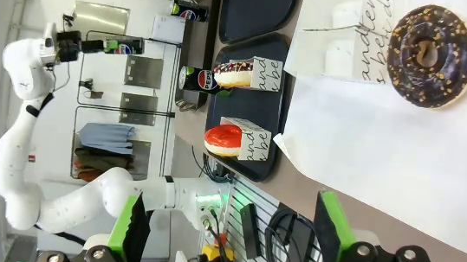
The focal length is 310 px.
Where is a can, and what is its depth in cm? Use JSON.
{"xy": [192, 79], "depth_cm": 67.0}
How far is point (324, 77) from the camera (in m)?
0.393
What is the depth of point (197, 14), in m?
0.917
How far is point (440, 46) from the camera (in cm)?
20.8
